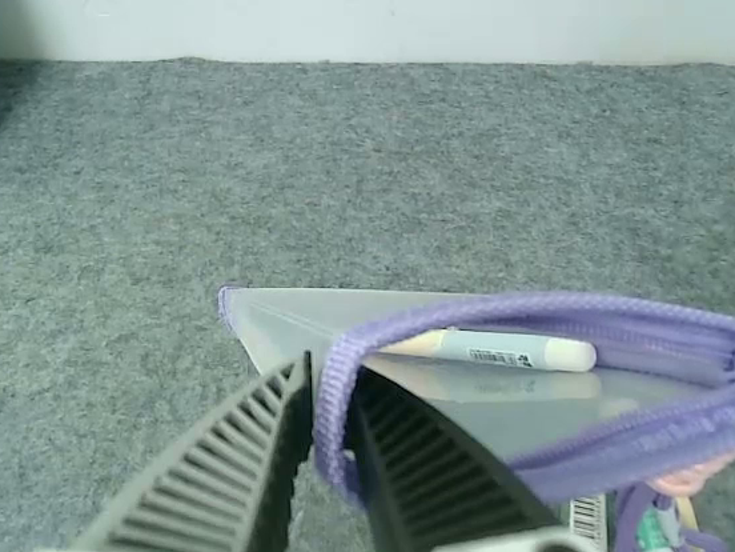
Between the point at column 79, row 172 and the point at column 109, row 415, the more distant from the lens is the point at column 79, row 172.
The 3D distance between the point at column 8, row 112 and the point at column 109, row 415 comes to 10.4 inches.
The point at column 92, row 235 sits 14.4 inches from the camera.
